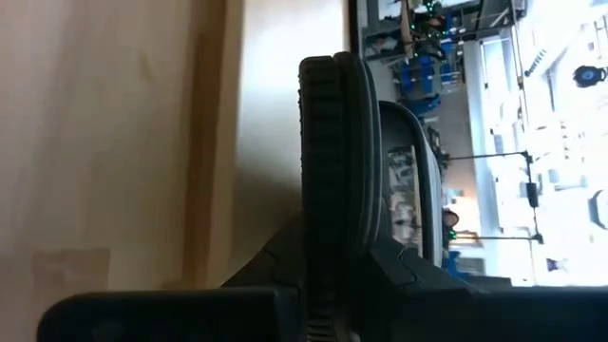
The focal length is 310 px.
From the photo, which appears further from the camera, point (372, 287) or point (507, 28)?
point (507, 28)

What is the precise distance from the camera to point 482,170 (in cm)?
385.2

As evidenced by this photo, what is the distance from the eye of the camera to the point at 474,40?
4085 millimetres

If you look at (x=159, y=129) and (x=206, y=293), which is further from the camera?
(x=159, y=129)

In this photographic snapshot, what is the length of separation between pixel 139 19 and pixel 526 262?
4.49 m

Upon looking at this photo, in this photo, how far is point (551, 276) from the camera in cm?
346.1

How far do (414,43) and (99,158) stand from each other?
407.1 cm

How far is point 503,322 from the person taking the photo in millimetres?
36

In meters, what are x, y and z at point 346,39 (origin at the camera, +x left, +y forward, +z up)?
(-0.083, 0.585, 0.246)

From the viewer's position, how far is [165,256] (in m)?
0.16

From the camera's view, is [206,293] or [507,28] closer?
[206,293]

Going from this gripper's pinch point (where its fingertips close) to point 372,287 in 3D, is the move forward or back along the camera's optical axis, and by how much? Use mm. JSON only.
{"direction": "back", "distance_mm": 37}

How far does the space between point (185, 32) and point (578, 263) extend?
459.7 centimetres

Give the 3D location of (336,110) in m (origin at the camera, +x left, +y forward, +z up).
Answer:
(-0.008, 0.075, 0.014)

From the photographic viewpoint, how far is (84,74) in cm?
12.8

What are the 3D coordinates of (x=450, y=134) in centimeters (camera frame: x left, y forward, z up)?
(-193.6, 401.5, 45.0)

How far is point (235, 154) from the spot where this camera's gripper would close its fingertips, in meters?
0.07

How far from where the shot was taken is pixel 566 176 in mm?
3543

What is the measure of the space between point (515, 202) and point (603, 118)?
4.284 ft

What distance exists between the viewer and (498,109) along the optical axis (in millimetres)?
3951

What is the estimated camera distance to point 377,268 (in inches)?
2.72

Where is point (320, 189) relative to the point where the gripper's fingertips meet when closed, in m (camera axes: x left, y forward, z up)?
(0.006, -0.035, 0.014)

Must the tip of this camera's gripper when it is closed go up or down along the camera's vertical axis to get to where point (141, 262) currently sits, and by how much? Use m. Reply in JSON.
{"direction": "down", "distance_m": 0.026}

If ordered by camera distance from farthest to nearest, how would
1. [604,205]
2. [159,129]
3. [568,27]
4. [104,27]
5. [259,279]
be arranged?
1. [568,27]
2. [604,205]
3. [159,129]
4. [104,27]
5. [259,279]

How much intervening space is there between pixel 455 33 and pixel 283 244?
5.01 metres

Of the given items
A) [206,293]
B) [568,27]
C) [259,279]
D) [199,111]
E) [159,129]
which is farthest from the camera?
[568,27]

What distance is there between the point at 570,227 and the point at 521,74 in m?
1.93
